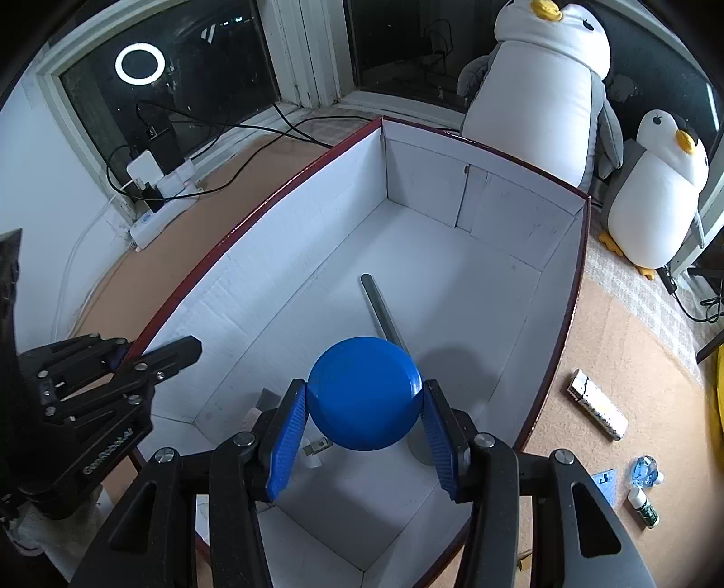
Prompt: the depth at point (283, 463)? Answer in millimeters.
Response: 77 mm

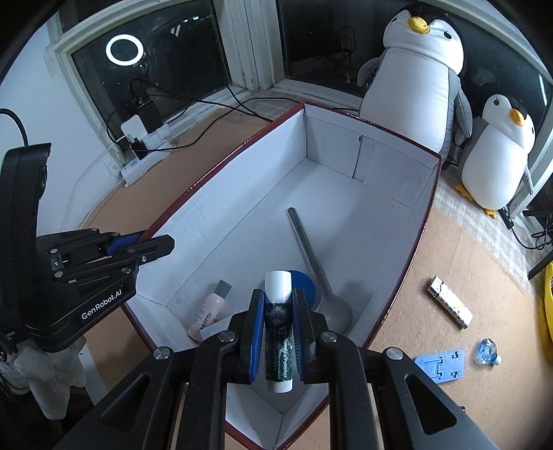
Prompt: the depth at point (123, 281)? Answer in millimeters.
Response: 105 mm

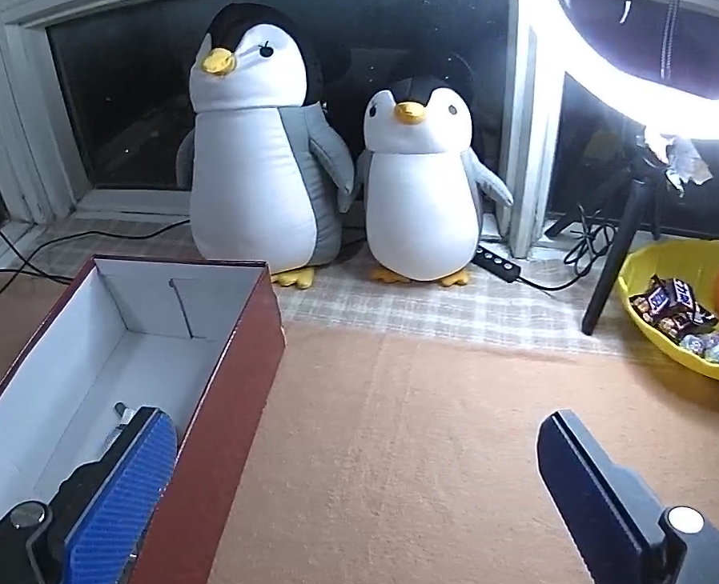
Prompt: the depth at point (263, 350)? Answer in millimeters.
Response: 411 mm

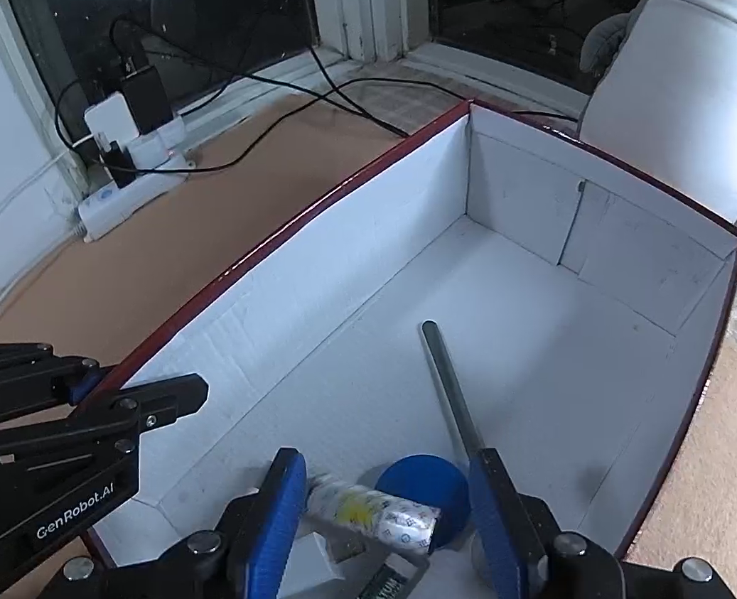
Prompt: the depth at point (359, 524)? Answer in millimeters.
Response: 180 mm

